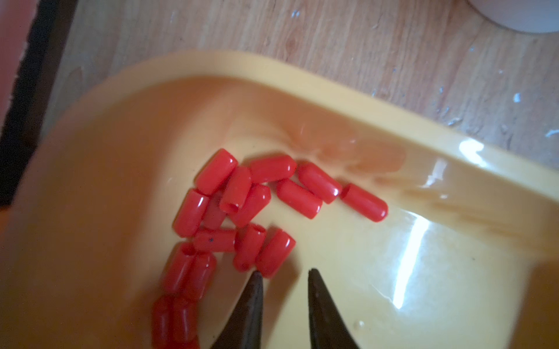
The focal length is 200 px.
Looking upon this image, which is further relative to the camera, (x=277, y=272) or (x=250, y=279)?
(x=277, y=272)

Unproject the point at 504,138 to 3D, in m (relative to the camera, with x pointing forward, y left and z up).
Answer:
(0.104, -0.118, 0.015)

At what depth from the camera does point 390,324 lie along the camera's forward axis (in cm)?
10.6

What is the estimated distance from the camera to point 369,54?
0.11m

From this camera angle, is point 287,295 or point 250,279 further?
point 287,295

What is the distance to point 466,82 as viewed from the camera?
0.10 meters

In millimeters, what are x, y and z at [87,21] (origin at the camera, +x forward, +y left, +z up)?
(112, 112, 79)

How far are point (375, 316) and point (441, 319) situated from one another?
1.37 inches

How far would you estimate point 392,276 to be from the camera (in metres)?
0.11

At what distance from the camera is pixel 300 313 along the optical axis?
0.11 m

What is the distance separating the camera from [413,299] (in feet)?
0.35

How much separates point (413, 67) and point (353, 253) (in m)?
0.10

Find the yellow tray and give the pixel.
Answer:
(302, 69)

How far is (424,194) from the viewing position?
3.65 inches

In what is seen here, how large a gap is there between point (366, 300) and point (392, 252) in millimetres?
28

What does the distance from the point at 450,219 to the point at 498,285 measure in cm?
4.4

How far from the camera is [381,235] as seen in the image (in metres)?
0.11
